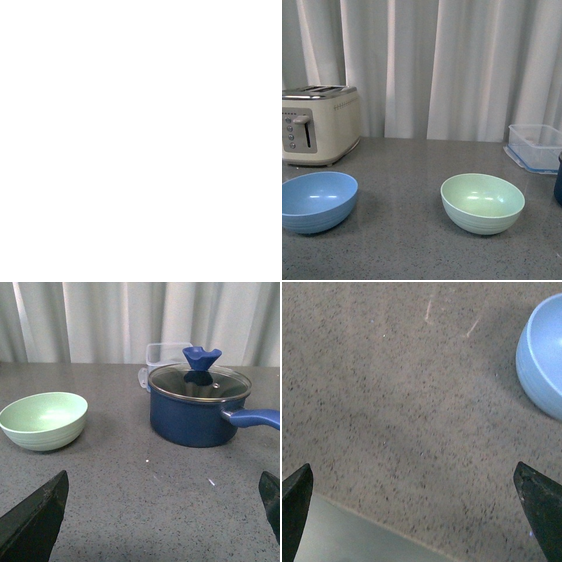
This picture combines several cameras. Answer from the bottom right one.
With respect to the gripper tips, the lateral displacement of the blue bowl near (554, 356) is 17.6 centimetres to the right.
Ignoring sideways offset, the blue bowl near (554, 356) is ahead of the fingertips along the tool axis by 18.6 centimetres.
